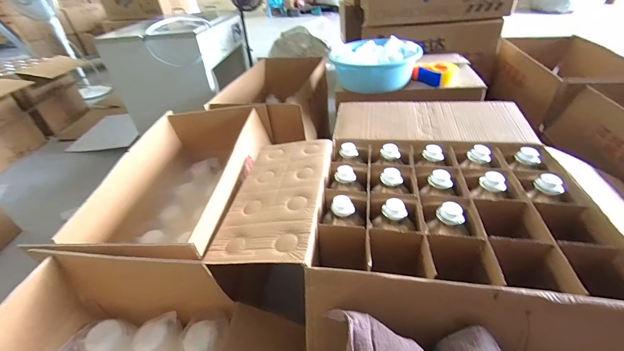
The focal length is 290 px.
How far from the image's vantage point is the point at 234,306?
0.701 meters

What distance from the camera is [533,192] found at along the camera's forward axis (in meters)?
0.714

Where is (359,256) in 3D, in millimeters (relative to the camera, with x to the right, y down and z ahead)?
(110, 188, 673)

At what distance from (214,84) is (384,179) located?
3.238 feet

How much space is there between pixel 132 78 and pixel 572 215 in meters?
1.571

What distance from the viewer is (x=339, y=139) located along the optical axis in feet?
3.034

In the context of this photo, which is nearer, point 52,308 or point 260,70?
point 52,308

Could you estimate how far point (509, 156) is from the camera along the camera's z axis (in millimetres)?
857

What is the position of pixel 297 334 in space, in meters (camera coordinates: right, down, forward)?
(-0.037, 0.393, 0.715)

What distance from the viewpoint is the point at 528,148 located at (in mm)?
808

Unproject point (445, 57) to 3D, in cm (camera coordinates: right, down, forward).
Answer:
(63.1, -55.7, 137.0)

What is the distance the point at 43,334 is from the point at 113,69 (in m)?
1.014

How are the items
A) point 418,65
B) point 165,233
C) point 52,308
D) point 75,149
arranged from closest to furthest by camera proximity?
point 52,308 → point 165,233 → point 418,65 → point 75,149

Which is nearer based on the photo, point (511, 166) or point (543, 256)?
point (543, 256)

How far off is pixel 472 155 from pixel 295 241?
1.910ft

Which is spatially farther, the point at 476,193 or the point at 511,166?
the point at 511,166

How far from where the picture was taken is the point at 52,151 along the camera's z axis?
160.5 cm

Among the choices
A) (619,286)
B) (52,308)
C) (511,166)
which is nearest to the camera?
(619,286)

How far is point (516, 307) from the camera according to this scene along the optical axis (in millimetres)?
489

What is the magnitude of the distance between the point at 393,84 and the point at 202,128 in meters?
0.724

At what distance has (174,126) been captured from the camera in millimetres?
1074

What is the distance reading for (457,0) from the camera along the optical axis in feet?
3.652

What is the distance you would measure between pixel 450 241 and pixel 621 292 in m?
0.311
